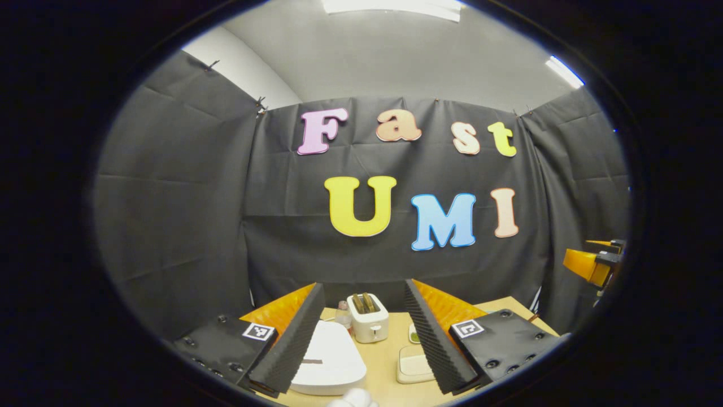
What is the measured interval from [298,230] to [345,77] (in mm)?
2903

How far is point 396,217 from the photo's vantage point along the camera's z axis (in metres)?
0.901

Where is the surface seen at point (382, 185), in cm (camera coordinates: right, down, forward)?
(10.6, -11.6, 90.4)

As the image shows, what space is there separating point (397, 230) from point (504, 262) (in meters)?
0.741

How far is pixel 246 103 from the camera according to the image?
0.925m

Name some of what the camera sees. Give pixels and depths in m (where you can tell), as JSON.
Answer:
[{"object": "white rice cooker", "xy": [330, 359]}, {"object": "small bottle", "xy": [341, 314], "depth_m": 0.581}, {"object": "worktop", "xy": [387, 362]}, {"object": "white toaster", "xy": [368, 317], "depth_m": 0.563}]

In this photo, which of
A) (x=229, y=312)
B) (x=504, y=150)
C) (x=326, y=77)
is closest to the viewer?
(x=229, y=312)

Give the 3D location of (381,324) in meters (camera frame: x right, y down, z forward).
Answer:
(0.073, 0.499, 0.532)

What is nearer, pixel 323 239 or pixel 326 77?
pixel 323 239

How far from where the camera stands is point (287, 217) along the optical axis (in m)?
0.940

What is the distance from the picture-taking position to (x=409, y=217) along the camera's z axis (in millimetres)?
898

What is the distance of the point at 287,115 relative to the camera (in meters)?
1.064

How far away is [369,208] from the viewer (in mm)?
925

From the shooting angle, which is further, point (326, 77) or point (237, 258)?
point (326, 77)

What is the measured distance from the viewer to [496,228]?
83.2 centimetres

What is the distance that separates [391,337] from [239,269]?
908 mm

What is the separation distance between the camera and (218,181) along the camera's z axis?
2.517 feet

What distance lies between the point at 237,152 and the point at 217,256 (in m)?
0.729
